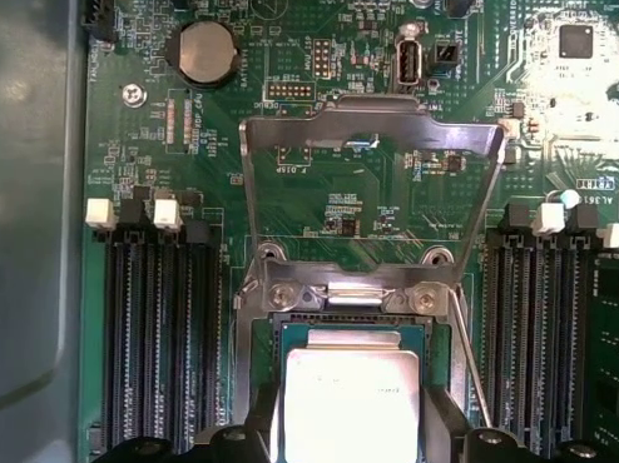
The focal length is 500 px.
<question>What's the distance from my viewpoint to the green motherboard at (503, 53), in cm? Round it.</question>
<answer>16</answer>
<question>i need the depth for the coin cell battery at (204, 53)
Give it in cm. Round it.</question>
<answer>16</answer>
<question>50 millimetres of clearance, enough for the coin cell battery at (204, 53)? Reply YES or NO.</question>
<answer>YES.</answer>
